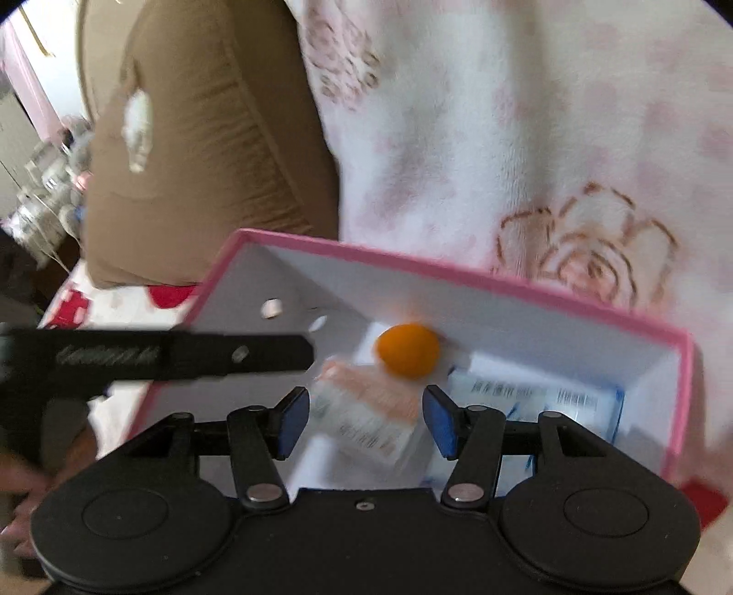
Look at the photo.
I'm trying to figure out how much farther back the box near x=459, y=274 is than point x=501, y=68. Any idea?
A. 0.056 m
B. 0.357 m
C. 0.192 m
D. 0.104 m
A
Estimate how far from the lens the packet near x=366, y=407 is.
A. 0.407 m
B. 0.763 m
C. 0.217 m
C
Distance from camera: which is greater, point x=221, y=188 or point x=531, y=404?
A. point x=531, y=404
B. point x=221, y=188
B
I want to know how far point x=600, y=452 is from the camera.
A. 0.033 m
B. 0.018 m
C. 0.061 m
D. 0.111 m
C
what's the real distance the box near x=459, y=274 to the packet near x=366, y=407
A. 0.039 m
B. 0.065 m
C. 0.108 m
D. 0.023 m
C
